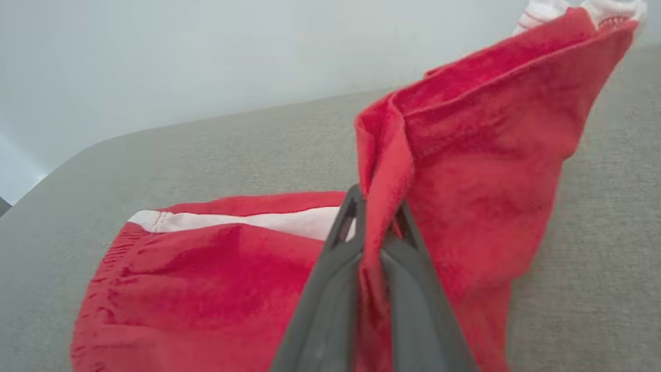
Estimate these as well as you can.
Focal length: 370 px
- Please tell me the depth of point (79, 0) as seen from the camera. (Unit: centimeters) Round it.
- Roughly 66cm
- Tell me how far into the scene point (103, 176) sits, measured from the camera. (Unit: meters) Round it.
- Roughly 0.52m
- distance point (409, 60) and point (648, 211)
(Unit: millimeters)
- Roughly 408mm
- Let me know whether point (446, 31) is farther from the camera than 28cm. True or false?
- True
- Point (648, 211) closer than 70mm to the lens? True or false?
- False
